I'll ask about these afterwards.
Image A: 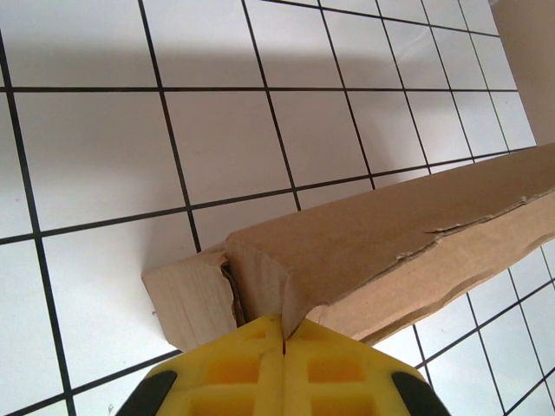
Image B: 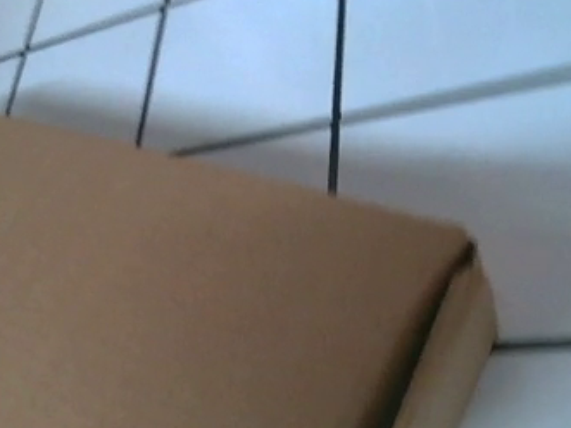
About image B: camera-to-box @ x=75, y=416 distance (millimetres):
185
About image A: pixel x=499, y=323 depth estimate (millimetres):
419
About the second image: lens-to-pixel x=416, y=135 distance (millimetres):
268
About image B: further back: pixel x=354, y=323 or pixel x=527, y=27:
pixel x=527, y=27
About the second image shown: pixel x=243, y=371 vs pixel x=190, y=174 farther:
pixel x=190, y=174
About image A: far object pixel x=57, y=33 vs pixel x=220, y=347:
pixel x=57, y=33
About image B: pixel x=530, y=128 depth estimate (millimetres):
250
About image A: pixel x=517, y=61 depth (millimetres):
621
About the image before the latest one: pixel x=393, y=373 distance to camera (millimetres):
64
